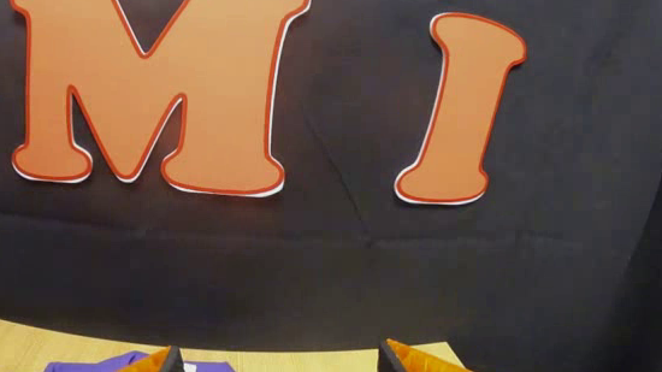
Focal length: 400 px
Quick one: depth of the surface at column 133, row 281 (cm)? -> Looks like 51.9 centimeters.
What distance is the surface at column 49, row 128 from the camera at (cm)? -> That's 37.1 centimeters.
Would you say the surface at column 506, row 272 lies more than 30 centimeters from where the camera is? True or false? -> true
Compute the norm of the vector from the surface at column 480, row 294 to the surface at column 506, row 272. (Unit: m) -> My estimate is 0.069 meters.
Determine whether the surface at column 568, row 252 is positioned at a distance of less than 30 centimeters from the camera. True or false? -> false
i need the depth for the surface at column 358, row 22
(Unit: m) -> 0.423 meters.
